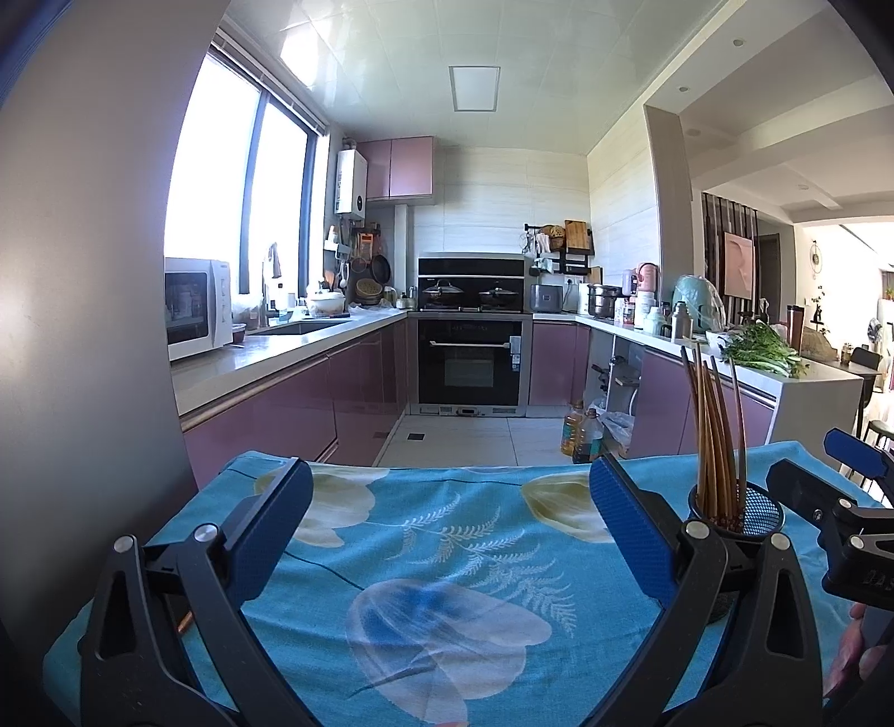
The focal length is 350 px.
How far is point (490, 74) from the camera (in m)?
1.481
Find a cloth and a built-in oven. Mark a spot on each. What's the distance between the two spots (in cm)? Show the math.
Cloth: at (476, 596), depth ≈ 22.9 cm
Built-in oven: at (470, 362), depth ≈ 247.8 cm
Offset across the image ≈ 21.9 cm
Depth offset = 247.8 - 22.9 = 224.9 cm
Total distance = √(offset across the image² + depth offset²) = √(21.9² + 224.9²) = 226.0 cm
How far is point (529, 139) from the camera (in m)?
2.407
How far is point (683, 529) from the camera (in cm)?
6.2
